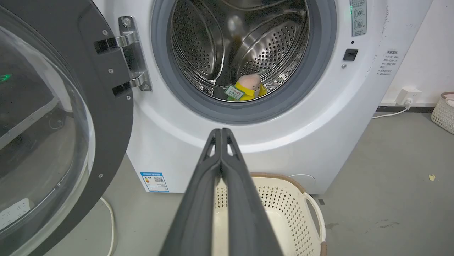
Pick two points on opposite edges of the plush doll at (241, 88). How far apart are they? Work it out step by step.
Real size ≈ 10.6 cm
Edge pixels: (227, 94), (260, 82)
Size in the image = √((260 - 227)² + (94 - 82)²) = 35 px
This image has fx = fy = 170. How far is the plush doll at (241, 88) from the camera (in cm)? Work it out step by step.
Depth = focal length × real size / size in the image = 170 × 10.6 / 35 = 51.5 cm
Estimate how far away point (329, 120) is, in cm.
38.7
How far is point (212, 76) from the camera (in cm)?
72.8
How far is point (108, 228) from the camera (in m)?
0.529
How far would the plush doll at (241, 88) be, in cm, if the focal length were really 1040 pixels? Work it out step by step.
Depth = focal length × real size / size in the image = 1040 × 10.6 / 35 = 315.0 cm
